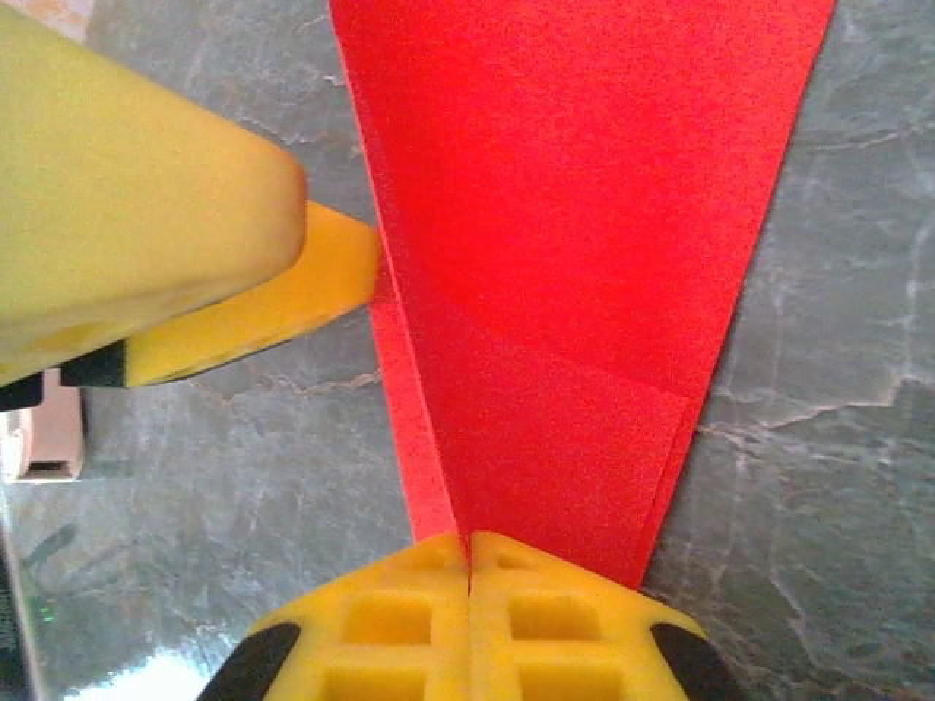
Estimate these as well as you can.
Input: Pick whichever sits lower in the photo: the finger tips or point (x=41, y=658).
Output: point (x=41, y=658)
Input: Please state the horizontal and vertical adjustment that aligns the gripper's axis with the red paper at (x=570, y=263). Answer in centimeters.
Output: 1.8 right, 3.9 up
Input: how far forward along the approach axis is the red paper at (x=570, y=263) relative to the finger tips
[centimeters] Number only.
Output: 3.5
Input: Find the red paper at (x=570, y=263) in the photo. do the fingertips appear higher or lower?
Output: lower
